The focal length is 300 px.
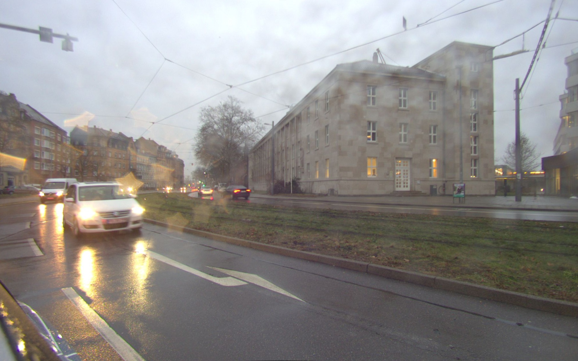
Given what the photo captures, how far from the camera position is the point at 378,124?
3021 cm

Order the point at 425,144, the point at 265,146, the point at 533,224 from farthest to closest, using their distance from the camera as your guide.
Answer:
the point at 265,146
the point at 425,144
the point at 533,224

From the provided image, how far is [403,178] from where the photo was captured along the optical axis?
3101 centimetres

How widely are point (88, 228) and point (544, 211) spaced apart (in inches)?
765

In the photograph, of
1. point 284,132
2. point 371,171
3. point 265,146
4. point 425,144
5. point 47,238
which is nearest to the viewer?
point 47,238

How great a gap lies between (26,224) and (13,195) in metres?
38.6

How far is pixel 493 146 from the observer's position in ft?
104

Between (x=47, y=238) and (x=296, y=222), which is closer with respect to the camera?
(x=47, y=238)

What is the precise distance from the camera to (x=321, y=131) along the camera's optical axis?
33776 mm

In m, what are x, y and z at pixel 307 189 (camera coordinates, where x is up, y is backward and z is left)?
(-1.29, -38.15, -2.86)

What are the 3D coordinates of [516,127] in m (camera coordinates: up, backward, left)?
(3.71, -22.15, -17.08)

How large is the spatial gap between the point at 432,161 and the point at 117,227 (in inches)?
1216

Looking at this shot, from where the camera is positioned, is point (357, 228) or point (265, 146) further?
point (265, 146)

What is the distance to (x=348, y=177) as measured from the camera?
29208 millimetres

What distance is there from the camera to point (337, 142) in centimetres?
2946

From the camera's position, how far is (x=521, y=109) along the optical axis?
22.0m

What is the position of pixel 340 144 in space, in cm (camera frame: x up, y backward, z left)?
(329, -2911, -545)

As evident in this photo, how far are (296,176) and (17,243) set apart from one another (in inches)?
1455

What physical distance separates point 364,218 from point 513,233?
5.34 m

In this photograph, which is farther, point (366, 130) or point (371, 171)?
point (371, 171)

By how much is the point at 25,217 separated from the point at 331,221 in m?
15.9

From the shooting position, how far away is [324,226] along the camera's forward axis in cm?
994

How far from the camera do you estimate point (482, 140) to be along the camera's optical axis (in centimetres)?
3130
